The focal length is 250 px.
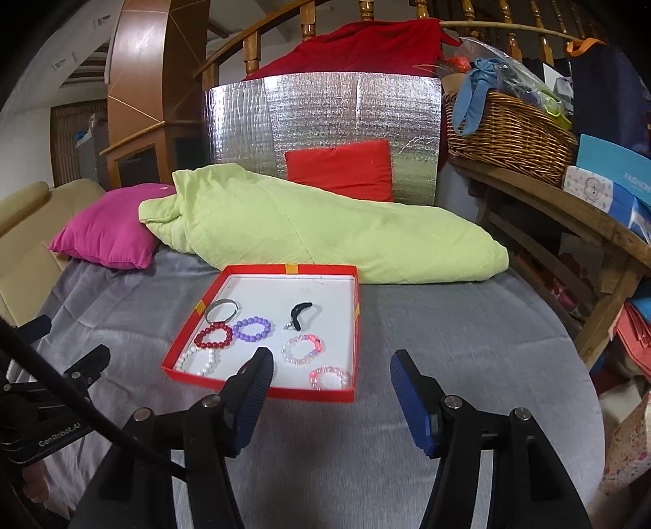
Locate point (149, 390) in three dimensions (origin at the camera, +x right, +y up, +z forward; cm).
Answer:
(-25.9, -14.9, 26.7)

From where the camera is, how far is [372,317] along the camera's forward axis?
39.5 centimetres

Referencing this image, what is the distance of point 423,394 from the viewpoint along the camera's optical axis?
0.08m

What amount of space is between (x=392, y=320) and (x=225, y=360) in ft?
0.86

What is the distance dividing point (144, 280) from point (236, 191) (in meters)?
0.34

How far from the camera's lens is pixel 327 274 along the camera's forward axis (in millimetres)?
479

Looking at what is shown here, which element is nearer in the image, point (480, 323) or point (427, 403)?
point (427, 403)

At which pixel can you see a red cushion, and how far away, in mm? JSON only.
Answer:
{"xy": [342, 167], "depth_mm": 870}

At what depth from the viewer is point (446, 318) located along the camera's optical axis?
38.9 cm

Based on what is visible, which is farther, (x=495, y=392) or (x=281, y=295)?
(x=281, y=295)

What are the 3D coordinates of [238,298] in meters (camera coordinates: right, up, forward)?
(-0.168, -0.021, 0.439)

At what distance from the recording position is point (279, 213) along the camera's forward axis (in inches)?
18.44

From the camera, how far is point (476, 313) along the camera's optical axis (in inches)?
15.48

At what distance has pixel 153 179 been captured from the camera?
785 millimetres

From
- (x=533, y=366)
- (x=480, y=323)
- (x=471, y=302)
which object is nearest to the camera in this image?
(x=533, y=366)

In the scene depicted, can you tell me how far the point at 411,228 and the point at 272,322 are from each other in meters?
0.32

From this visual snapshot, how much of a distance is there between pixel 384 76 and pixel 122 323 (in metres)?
1.14

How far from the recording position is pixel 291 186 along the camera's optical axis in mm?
546
